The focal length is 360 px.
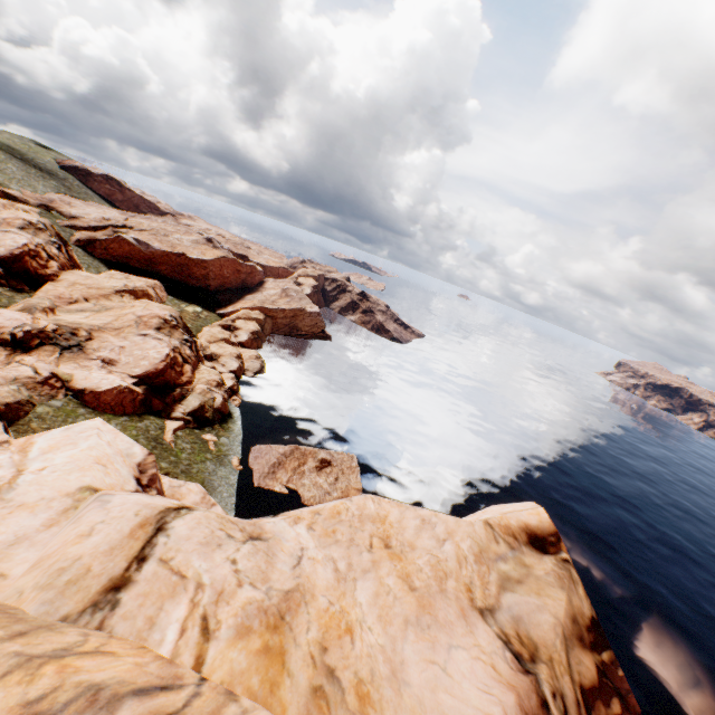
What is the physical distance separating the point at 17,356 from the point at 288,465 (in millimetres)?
28105

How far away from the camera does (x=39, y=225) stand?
166 feet

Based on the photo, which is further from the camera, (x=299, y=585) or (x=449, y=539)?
(x=449, y=539)

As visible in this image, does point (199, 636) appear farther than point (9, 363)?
No

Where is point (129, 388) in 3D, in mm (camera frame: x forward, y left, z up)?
(36406, 23266, -3129)

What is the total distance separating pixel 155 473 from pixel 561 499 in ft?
203

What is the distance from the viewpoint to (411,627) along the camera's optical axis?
8828mm

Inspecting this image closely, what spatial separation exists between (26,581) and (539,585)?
1379 cm

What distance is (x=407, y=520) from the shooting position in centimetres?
1245

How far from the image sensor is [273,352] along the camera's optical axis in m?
71.3

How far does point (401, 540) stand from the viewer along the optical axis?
1155 cm

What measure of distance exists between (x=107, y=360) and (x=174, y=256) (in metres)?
41.4

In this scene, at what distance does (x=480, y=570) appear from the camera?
37.6 feet

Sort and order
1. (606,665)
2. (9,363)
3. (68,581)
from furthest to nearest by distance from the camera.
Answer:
(9,363) → (606,665) → (68,581)

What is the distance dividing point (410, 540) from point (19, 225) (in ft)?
213

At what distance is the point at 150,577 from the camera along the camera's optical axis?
6977 mm

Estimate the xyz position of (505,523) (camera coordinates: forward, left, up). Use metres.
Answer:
(13.81, -5.72, -6.41)

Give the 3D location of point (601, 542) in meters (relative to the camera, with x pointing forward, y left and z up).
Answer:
(50.16, -34.25, -25.94)

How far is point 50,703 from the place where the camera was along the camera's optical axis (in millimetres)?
4191

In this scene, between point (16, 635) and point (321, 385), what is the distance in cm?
5994

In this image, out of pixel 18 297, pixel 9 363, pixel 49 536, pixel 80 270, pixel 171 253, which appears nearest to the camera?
pixel 49 536

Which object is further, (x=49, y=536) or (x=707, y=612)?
(x=707, y=612)

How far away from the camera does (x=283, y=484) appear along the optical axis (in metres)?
39.5
